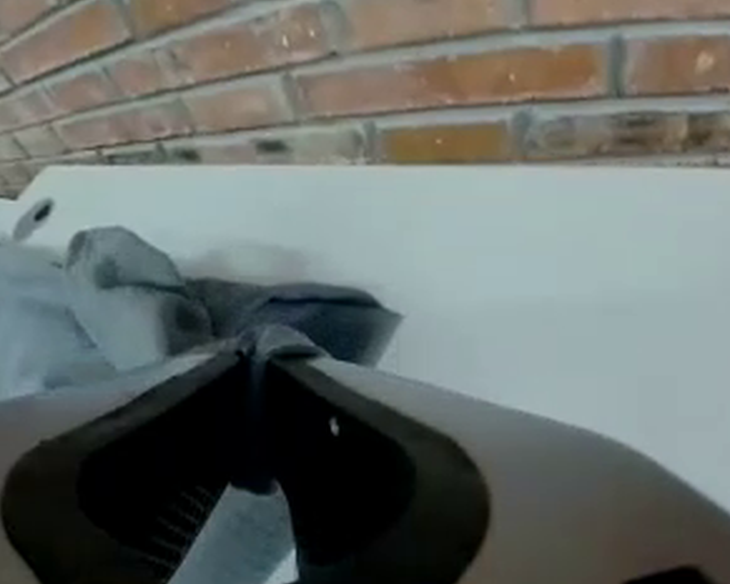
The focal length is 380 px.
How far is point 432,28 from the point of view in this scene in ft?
0.714

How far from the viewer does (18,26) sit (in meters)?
0.213

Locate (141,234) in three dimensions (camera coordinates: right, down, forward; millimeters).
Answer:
(-184, -41, 279)

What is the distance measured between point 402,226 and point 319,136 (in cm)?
14.3

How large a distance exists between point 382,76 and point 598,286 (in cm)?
19.8

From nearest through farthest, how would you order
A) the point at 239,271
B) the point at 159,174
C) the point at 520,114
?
the point at 239,271, the point at 520,114, the point at 159,174

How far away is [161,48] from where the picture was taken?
0.243 meters

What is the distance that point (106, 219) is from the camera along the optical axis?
0.981 ft

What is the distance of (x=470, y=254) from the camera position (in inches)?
8.53

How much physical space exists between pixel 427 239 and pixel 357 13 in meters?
0.157

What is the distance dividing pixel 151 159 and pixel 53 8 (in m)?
0.207

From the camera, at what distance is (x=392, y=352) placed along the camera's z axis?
0.196m

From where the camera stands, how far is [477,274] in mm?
210

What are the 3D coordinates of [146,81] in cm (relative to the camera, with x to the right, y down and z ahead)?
(-20.1, -19.3, 27.6)

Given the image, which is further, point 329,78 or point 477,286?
point 329,78

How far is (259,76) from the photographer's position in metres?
0.265

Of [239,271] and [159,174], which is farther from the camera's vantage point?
[159,174]

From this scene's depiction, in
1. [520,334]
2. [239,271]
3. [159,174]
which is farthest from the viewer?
[159,174]

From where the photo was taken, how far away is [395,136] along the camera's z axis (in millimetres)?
307

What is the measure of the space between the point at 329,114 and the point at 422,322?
0.636 ft

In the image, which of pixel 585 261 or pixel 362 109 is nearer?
pixel 585 261

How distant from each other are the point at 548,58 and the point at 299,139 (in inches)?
8.45

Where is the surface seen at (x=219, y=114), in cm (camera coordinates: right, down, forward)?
(-13.2, -16.3, 30.7)
